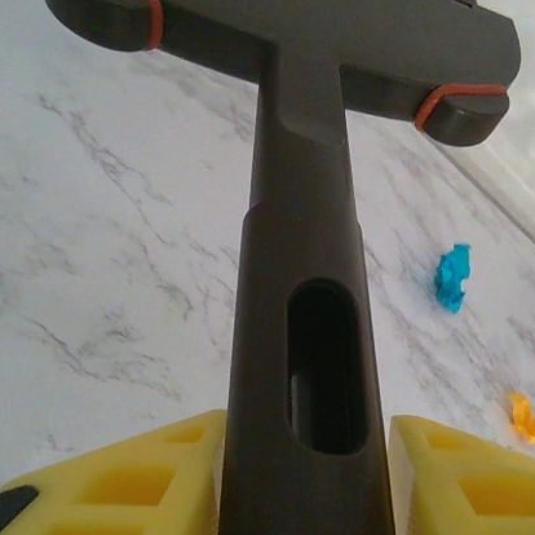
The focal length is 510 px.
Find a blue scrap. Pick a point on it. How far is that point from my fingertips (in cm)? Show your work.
Where the fingertips would meet: pixel (316, 439), depth: about 9.5 cm
Blue scrap: pixel (455, 264), depth: about 43.4 cm
Ahead = object depth - fingertip depth = 43.4 - 9.5 = 33.9 cm
Right of the fingertips: about 12.3 cm
Down from the fingertips: about -4.5 cm
Total distance = sqrt(ahead^2 + right^2 + down^2) = sqrt(33.9^2 + 12.3^2 + (-4.5)^2) = 36.3 cm
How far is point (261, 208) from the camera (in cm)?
9.0
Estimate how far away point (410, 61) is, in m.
0.13
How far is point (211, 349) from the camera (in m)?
0.29
